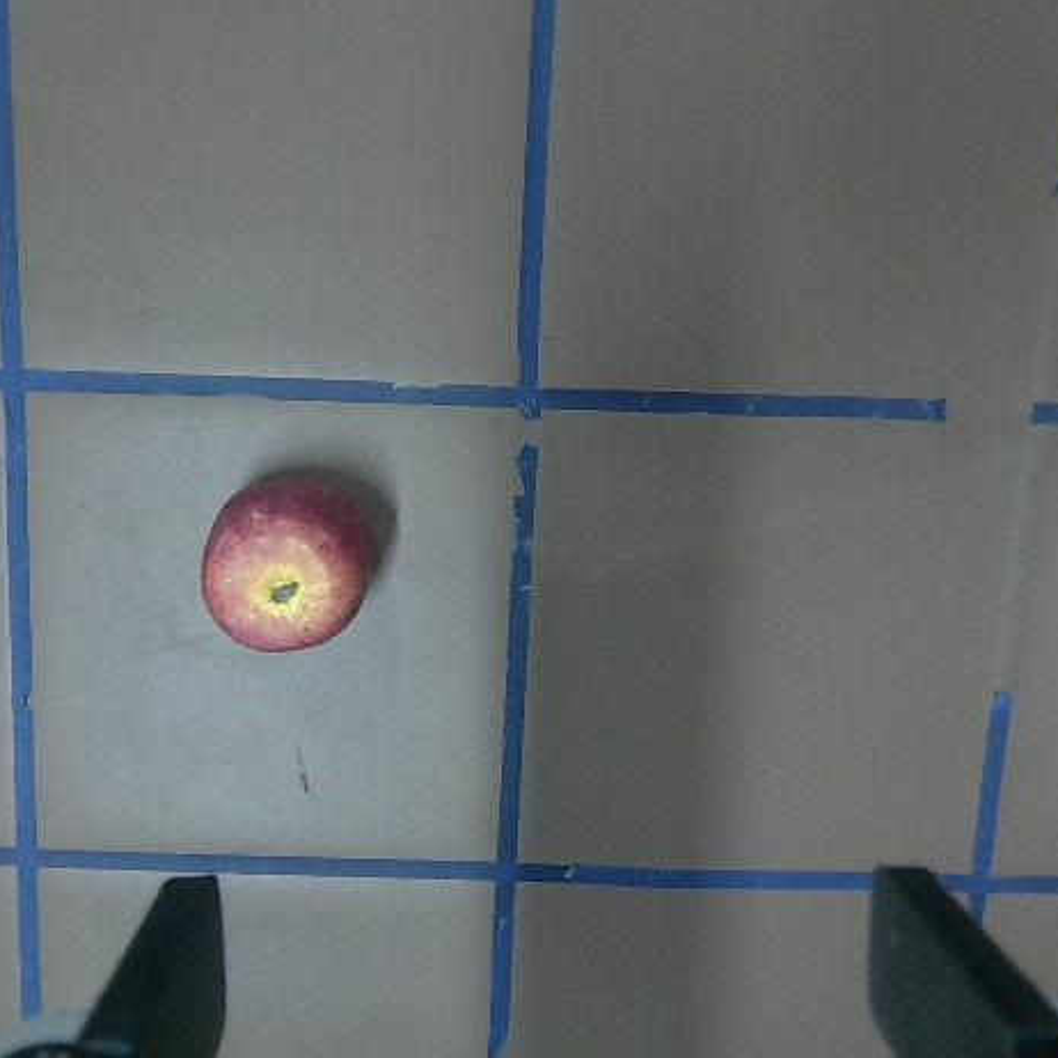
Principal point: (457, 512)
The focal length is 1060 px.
Measured from the camera, what are the coordinates of the red apple along x right, y down, z forward? Please use cm.
(-7.1, 2.2, 44.5)
